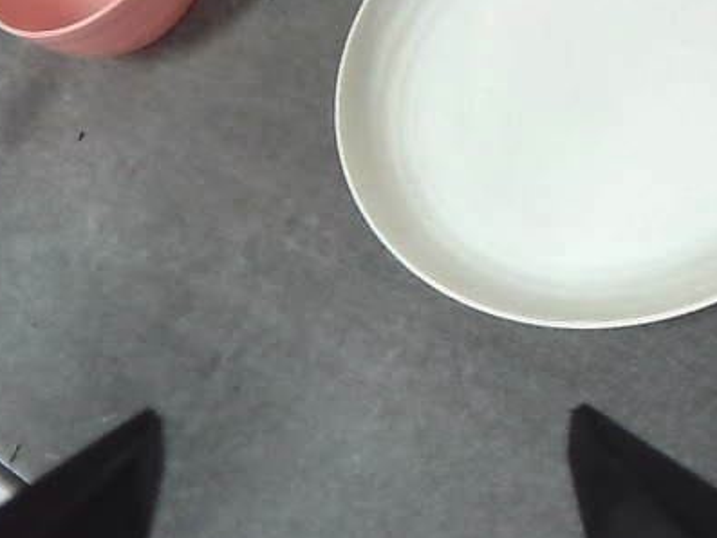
the plate at (620, 76) camera range (centimetres):
31.8
the spot at pixel (521, 399) distance from lens (centimetres):
30.1
the plate at (620, 76) to the spot at pixel (423, 51) dist (centimetres):
8.4
closer one (the spot at pixel (696, 24), the spot at pixel (197, 0)):
spot at pixel (696, 24)
proximity winner the spot at pixel (29, 282) vs the spot at pixel (423, 51):
spot at pixel (423, 51)
the spot at pixel (24, 231) camera distance (centimetres):
42.8
depth to the spot at pixel (481, 192) (centimetres):
32.6
